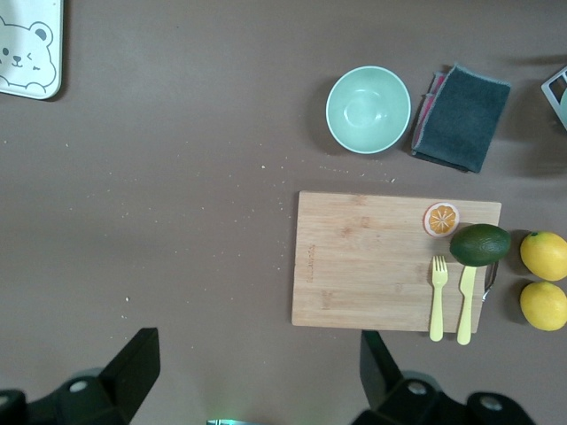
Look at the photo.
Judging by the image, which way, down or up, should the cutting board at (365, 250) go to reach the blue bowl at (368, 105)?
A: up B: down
A
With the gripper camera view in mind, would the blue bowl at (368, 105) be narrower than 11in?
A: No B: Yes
B
